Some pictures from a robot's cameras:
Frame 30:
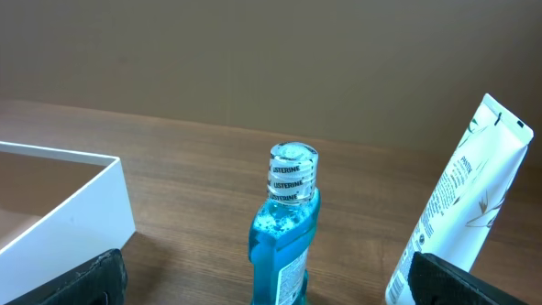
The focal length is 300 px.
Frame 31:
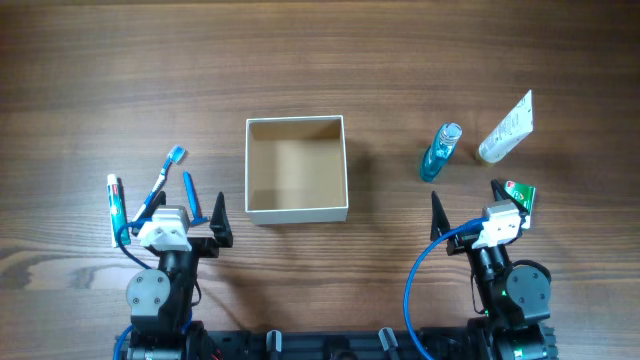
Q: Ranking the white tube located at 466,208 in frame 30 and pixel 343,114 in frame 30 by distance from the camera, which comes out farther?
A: Pixel 343,114 in frame 30.
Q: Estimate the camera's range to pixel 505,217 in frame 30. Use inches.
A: 16.8in.
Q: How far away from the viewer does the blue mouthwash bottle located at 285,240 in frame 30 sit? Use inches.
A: 7.4in.
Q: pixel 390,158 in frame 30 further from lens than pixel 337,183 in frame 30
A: Yes.
